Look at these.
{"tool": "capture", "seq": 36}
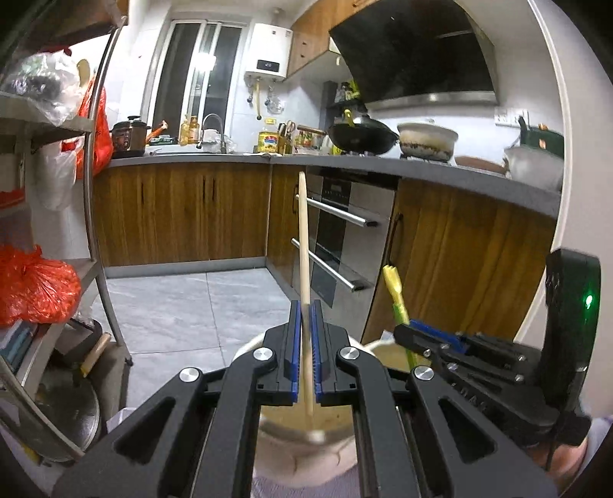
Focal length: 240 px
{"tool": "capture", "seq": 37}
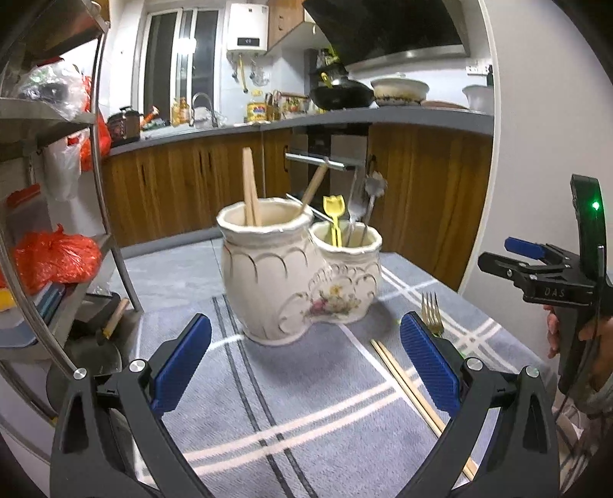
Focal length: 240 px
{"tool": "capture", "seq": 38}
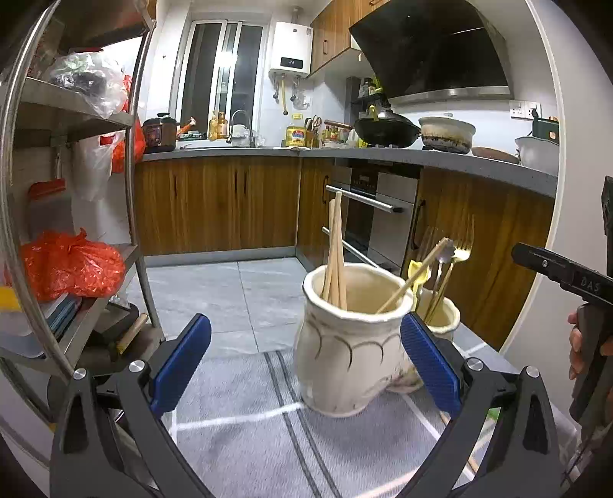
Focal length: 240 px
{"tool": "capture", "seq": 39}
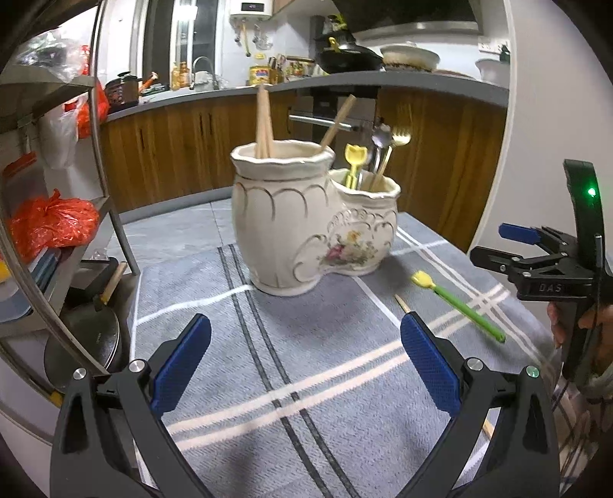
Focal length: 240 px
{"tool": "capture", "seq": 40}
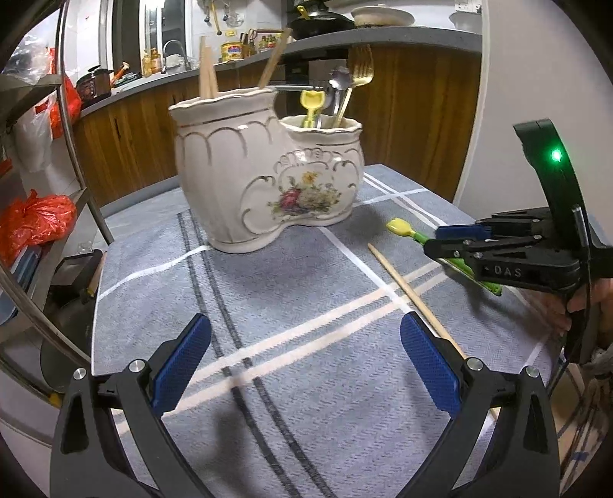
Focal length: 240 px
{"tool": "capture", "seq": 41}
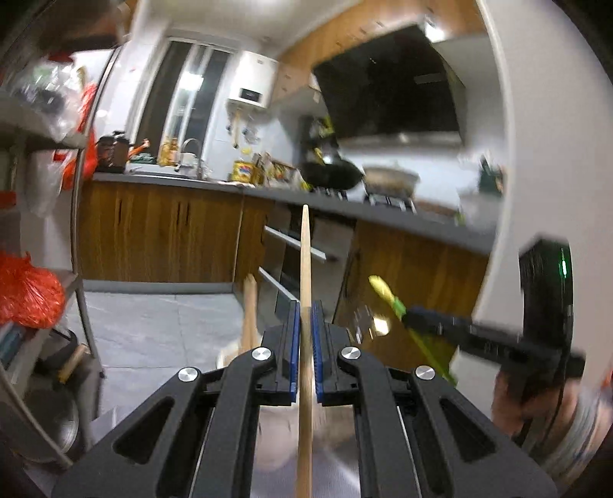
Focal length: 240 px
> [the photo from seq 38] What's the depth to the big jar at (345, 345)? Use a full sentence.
The camera sees the big jar at (345, 345) at a depth of 5.8 inches.
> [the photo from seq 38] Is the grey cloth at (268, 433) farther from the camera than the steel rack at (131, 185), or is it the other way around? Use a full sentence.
Of the two, the grey cloth at (268, 433) and the steel rack at (131, 185), the farther is the steel rack.
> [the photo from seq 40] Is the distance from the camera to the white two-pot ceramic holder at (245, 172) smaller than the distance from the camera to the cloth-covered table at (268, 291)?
yes
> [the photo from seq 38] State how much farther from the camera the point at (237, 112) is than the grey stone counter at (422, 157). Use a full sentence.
The point at (237, 112) sits deeper in the scene than the grey stone counter at (422, 157), by 42.9 inches.
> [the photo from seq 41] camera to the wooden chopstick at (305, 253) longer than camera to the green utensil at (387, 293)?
no
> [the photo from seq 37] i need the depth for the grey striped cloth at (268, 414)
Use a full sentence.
The grey striped cloth at (268, 414) is at a depth of 6.4 inches.
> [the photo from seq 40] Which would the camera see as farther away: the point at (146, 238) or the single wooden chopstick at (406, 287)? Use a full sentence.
Seen from the camera, of the point at (146, 238) and the single wooden chopstick at (406, 287) the further one is the point at (146, 238).
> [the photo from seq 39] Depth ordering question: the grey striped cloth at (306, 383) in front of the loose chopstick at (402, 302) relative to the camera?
yes
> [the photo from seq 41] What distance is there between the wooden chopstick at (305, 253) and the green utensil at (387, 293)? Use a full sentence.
The distance from the wooden chopstick at (305, 253) to the green utensil at (387, 293) is 4.0 inches.
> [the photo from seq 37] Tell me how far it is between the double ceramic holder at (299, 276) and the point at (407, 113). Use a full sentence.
The 3D distance between the double ceramic holder at (299, 276) and the point at (407, 113) comes to 19.5 inches.
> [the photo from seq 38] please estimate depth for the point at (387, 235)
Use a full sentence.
The depth of the point at (387, 235) is 30.4 inches.
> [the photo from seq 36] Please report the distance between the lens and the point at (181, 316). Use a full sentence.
The distance between the lens and the point at (181, 316) is 42.0 inches.
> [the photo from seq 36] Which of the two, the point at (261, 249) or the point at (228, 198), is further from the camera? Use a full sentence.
Of the point at (261, 249) and the point at (228, 198), the one sitting further away is the point at (261, 249).
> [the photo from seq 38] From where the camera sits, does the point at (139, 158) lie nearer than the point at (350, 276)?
no
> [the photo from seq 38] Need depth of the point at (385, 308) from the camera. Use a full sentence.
Looking through the camera, the point at (385, 308) is about 6.7 inches away.
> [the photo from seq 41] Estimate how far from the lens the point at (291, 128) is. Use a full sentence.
The point at (291, 128) sits 74.3 inches from the camera.
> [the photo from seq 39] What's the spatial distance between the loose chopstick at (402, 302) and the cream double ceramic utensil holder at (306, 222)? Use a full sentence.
distance from the loose chopstick at (402, 302) to the cream double ceramic utensil holder at (306, 222) is roughly 5.2 inches
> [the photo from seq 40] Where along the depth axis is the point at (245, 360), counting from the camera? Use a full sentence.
The camera depth at the point at (245, 360) is 5.3 inches.
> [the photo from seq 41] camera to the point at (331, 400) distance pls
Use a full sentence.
The point at (331, 400) appears at a camera distance of 2.7 inches.
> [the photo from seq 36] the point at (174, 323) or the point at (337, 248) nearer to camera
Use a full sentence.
Of the point at (174, 323) and the point at (337, 248), the camera is closer to the point at (337, 248).
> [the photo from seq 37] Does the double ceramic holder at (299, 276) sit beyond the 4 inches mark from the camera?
yes
